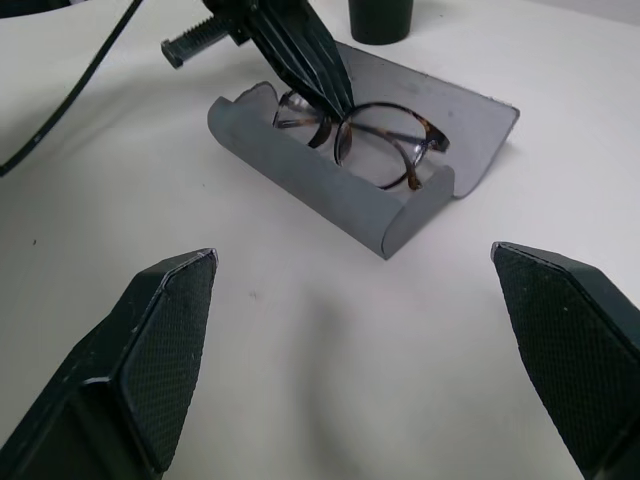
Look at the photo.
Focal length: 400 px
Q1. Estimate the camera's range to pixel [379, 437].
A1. 13.9 cm

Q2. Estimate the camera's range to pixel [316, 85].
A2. 24.4 cm

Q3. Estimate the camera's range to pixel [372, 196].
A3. 19.3 cm

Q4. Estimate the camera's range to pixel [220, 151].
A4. 27.6 cm

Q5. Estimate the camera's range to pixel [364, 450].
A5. 13.6 cm

